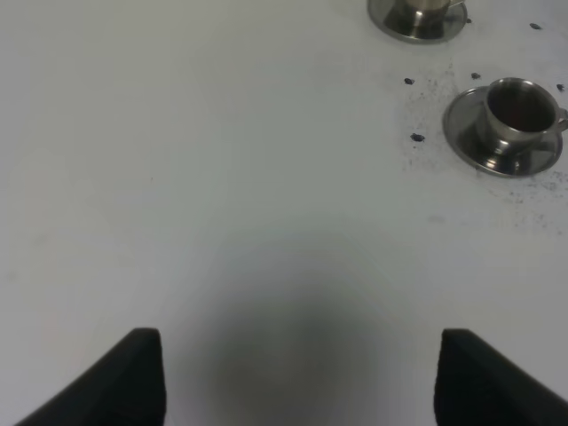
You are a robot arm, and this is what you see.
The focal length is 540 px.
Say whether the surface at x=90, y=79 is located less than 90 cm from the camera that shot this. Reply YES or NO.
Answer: YES
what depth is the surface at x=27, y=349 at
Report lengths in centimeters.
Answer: 33.0
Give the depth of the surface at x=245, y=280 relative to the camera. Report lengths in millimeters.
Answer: 364
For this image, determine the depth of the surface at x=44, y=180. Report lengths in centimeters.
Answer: 39.7
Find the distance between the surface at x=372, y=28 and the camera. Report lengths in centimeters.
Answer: 50.7
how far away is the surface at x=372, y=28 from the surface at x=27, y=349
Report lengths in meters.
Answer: 0.391
